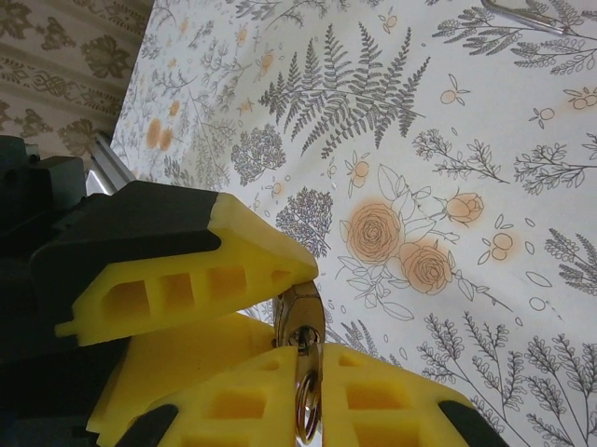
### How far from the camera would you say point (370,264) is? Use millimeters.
230 mm

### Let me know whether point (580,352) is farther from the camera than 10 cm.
yes

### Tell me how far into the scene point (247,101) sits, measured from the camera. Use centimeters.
34.0 cm

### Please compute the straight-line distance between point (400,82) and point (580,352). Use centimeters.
17.3 cm

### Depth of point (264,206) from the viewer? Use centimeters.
30.6 cm

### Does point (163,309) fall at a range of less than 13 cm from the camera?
yes

